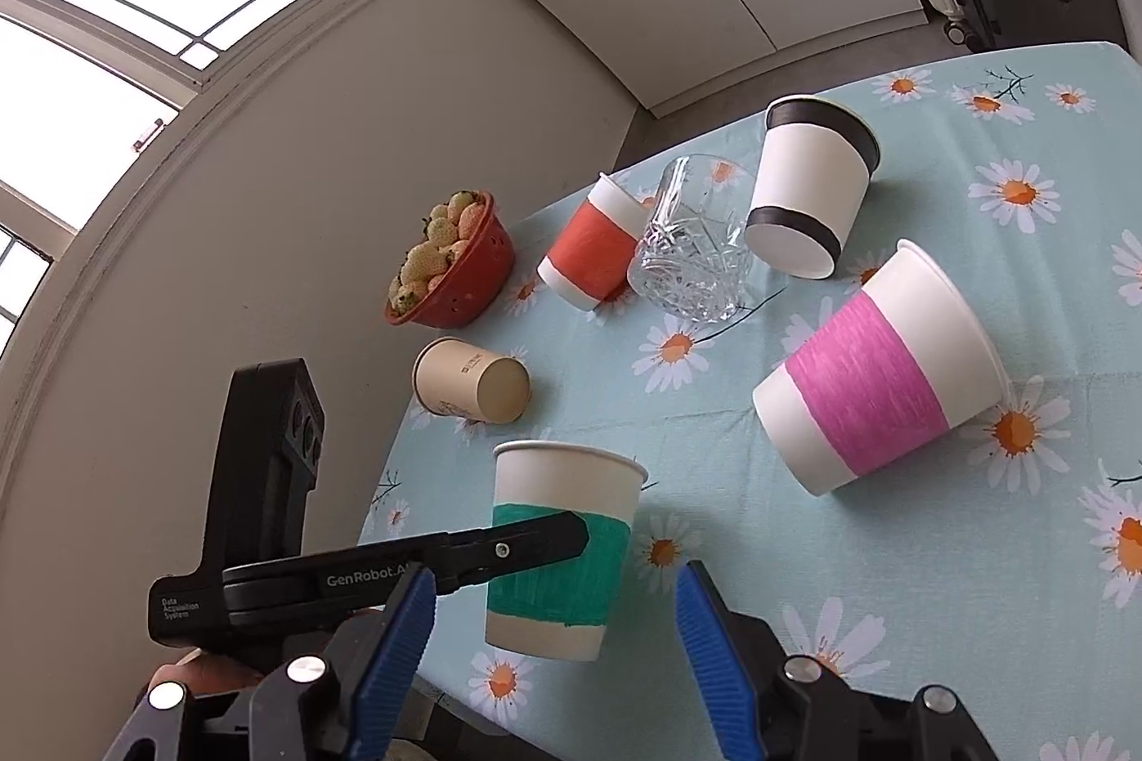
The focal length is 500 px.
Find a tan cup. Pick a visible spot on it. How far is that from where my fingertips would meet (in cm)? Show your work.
Where the fingertips would meet: pixel (552, 588), depth ≈ 12.9 cm
Tan cup: pixel (466, 381), depth ≈ 37.5 cm
Forward = object depth - fingertip depth = 37.5 - 12.9 = 24.6 cm
Right of the fingertips ≈ -6.3 cm
Down from the fingertips ≈ -8.9 cm
Distance = √(forward² + right² + down²) = √(24.6² + (-6.3)² + (-8.9)²) = 26.9 cm
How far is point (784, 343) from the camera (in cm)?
24.8
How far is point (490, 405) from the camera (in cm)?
37.8
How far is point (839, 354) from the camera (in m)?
0.156
